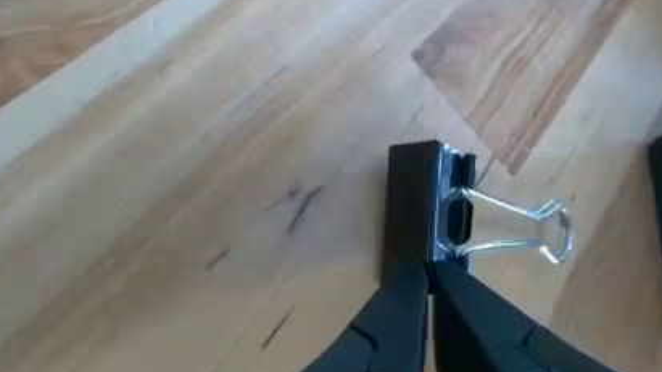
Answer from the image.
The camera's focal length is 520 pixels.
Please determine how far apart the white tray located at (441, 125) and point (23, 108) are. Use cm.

I don't see the white tray anywhere in the frame.

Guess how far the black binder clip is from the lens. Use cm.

Roughly 11.5 centimeters.

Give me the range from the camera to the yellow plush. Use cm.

This image doesn't seem to have a yellow plush in it.

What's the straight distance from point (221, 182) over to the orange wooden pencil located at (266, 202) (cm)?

The camera can't see the orange wooden pencil from here.

